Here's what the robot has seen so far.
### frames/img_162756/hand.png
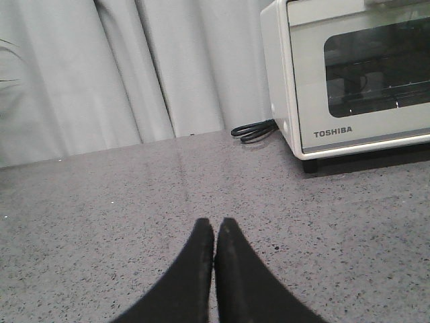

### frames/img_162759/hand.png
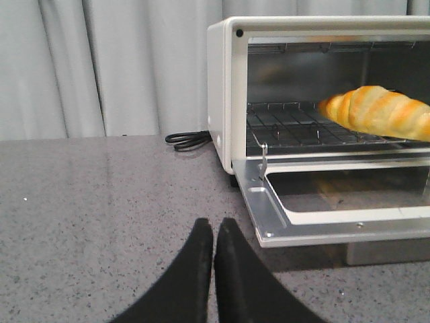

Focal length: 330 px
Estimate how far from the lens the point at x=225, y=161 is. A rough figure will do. about 40 cm
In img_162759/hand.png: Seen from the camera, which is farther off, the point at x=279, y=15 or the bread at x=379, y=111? the point at x=279, y=15
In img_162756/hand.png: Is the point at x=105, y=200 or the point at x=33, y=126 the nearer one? the point at x=105, y=200
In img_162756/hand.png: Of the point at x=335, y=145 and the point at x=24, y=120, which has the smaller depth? the point at x=335, y=145
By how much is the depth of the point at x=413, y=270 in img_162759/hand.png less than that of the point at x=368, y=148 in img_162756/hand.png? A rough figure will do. 8 cm
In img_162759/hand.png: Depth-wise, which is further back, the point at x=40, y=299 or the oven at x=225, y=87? the oven at x=225, y=87
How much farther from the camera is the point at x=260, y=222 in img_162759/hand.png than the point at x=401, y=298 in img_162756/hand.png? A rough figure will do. 6 cm
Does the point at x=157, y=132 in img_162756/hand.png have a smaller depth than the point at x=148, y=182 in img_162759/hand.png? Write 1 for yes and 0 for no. 0
